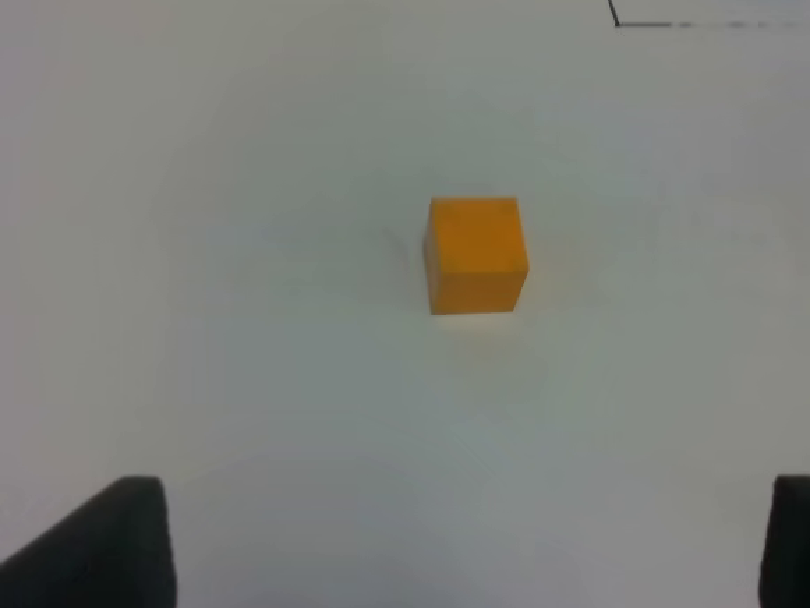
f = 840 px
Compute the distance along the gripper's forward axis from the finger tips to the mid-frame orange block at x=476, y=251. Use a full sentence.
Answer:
The gripper's remaining advance to be level with the mid-frame orange block at x=476, y=251 is 23.4 cm.
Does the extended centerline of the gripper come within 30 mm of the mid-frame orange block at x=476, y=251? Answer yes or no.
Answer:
no
